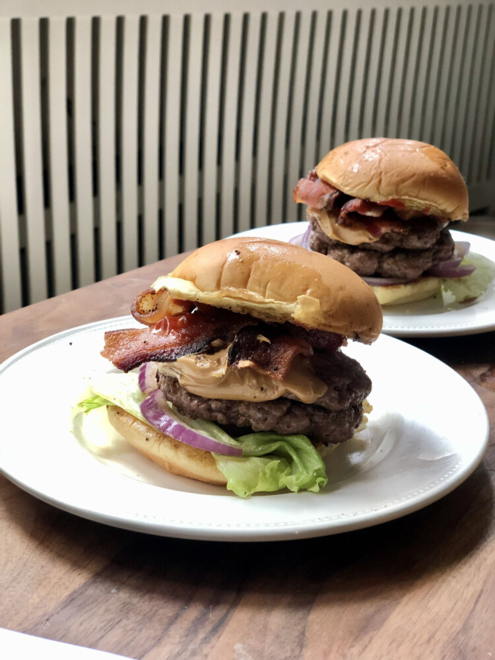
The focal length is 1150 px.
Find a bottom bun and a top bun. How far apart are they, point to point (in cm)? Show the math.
Bottom bun: pixel (166, 448), depth: about 51.7 cm
Top bun: pixel (277, 286), depth: about 50.5 cm
Difference in the image plane: about 8.8 cm
Depth difference = 51.7 - 50.5 = 1.2 cm
Total distance = sqrt(difference in the image plane^2 + depth difference^2) = sqrt(8.8^2 + 1.2^2) = 8.9 cm
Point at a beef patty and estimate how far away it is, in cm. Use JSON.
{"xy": [289, 410], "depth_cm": 52.3}
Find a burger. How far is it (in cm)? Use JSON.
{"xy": [243, 364], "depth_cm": 50.5}
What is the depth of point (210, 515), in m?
0.46
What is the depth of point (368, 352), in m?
0.62
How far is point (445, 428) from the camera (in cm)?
53.1
